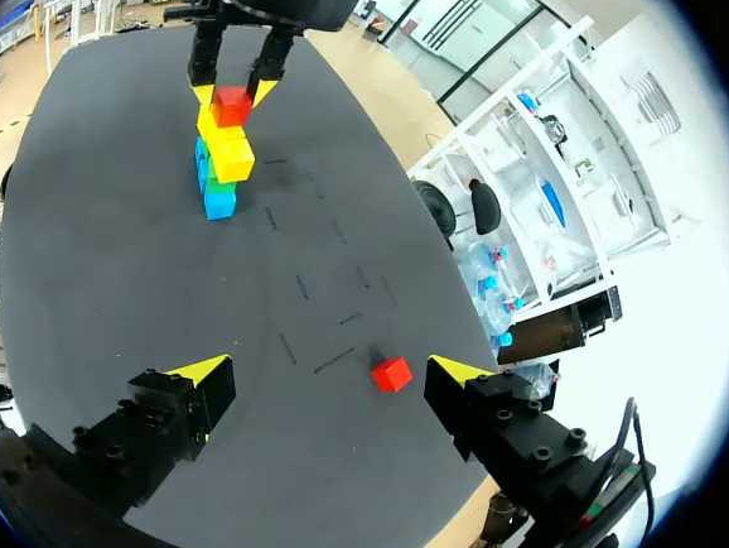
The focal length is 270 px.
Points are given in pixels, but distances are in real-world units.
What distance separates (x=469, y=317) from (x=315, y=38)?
2990 millimetres

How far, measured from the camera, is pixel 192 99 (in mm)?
284

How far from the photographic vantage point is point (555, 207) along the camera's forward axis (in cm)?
111.0

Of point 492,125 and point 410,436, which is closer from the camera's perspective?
point 410,436

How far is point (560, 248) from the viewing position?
1373 mm

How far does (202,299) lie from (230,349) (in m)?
0.056

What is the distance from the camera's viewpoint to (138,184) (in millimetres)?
213

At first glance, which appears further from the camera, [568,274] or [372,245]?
[568,274]

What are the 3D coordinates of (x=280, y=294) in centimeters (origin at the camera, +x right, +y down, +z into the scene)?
(-9.0, 2.3, 27.6)

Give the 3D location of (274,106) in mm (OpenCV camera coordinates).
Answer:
(-146, -283, 367)

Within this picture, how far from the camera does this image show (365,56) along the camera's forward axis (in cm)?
227.6

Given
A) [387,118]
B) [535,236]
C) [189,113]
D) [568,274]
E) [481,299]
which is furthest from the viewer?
[387,118]

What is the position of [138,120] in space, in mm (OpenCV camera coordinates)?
(-313, -217, 224)

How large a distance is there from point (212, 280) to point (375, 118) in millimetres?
2035

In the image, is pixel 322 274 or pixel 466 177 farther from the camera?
pixel 466 177

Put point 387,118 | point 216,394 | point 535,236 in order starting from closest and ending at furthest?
point 216,394 → point 535,236 → point 387,118

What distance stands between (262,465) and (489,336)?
1.107 meters

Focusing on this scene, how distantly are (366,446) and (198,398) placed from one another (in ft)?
0.865

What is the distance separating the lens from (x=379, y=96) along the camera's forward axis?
201.5 centimetres

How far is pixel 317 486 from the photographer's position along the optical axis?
0.220m

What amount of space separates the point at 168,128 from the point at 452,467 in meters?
0.656

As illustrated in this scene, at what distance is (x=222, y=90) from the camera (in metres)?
0.183

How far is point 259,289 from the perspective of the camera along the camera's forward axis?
0.265 m
